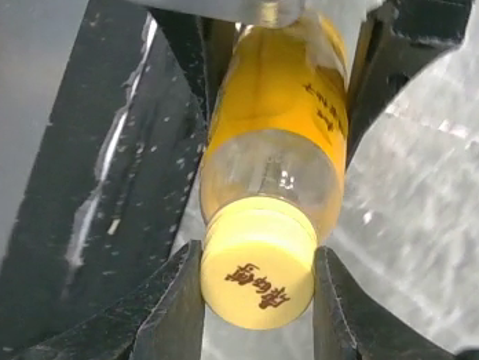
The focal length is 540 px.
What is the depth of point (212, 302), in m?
0.14
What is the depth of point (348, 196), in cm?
41.4
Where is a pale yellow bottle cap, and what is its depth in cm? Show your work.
Pixel: (259, 244)
Endpoints: (252, 329), (264, 198)
Apparent size = √((264 − 252)² + (329 − 198)²) = 132 px
Physical size ≈ 3.4 cm
Distance = focal length × physical size / apparent size = 540 × 3.4 / 132 = 13.9 cm
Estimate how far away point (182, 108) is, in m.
0.41
